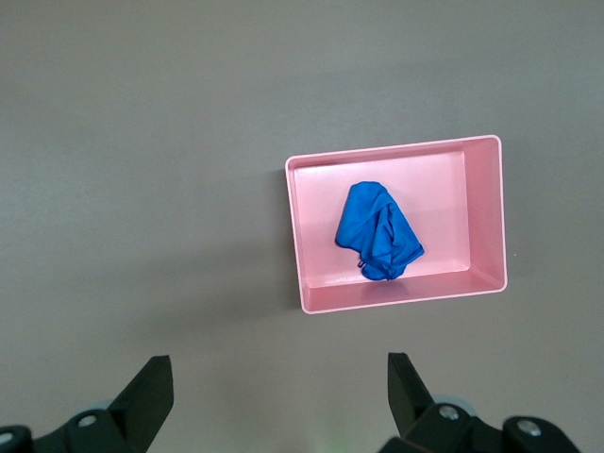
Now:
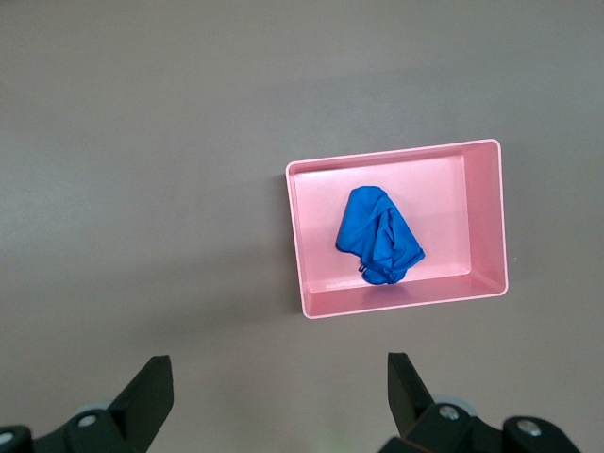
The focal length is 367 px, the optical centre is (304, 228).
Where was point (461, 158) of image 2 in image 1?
[462, 154]
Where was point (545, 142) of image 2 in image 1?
[546, 139]
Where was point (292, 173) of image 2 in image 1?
[291, 168]
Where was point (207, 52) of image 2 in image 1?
[206, 45]
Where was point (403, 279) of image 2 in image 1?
[402, 275]
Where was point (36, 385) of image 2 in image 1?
[35, 379]
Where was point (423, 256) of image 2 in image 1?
[422, 252]
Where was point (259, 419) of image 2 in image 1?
[257, 414]
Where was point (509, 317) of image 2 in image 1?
[507, 314]
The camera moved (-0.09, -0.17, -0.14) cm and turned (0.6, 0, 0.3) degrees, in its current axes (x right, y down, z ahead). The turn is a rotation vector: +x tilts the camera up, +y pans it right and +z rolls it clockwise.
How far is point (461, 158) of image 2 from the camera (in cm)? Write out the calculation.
Same point in image 1: (462, 154)
Lens distortion: small
Without the rotation = (462, 154) rotated by (-0.6, 0, -0.3) degrees = (461, 157)
Parallax in y = 157 − 158 = -1 px, too small to triangulate
Depth ≈ 63.1 cm
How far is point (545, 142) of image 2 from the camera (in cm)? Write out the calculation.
Same point in image 1: (546, 139)
Lens distortion: small
Without the rotation = (546, 139) rotated by (-0.6, 0, -0.3) degrees = (545, 142)
Parallax in x = 545 − 545 = 0 px, too small to triangulate
Depth ≈ 63.1 cm
